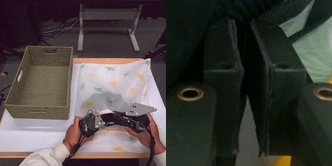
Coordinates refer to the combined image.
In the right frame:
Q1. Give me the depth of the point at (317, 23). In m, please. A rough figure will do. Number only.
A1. 0.11

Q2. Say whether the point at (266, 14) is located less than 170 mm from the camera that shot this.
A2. Yes.

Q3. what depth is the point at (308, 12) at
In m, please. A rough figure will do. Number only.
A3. 0.11

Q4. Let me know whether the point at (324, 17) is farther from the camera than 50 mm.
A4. Yes.

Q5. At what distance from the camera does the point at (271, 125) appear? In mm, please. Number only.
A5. 81

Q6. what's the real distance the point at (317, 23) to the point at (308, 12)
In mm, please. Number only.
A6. 5

